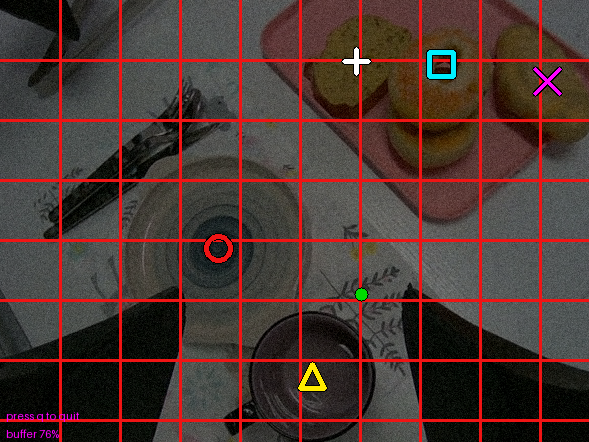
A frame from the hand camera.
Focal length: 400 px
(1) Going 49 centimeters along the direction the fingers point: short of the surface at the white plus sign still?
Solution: No
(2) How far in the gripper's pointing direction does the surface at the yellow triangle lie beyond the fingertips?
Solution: ~5.9 centimeters
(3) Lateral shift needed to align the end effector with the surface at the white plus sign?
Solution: 5.1 centimeters to the right
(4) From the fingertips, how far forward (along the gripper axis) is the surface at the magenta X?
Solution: ~25.9 centimeters
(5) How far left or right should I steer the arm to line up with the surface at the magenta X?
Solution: 21.3 centimeters to the right
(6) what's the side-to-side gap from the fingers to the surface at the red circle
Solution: 8.5 centimeters to the left
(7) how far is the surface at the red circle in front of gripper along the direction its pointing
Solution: ~17.2 centimeters
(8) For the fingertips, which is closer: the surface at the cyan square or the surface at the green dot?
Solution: The surface at the green dot
